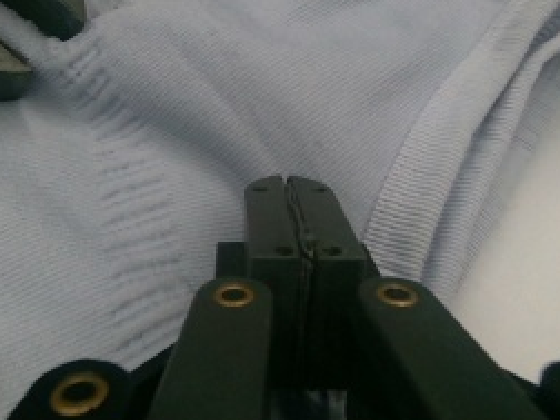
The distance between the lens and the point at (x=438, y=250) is 9.7cm.
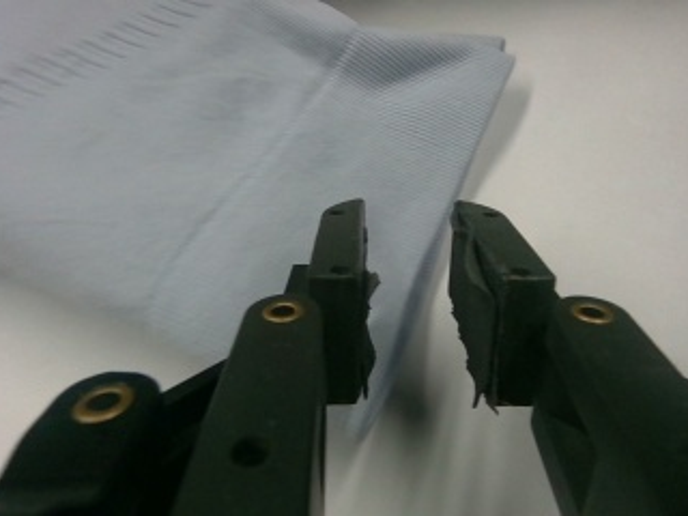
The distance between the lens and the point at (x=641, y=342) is 6.4cm.
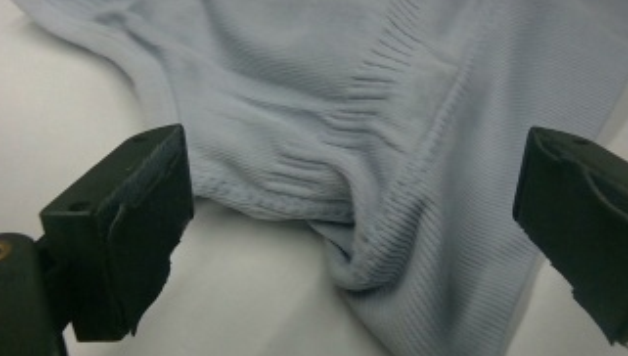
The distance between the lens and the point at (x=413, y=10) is 18.5cm.
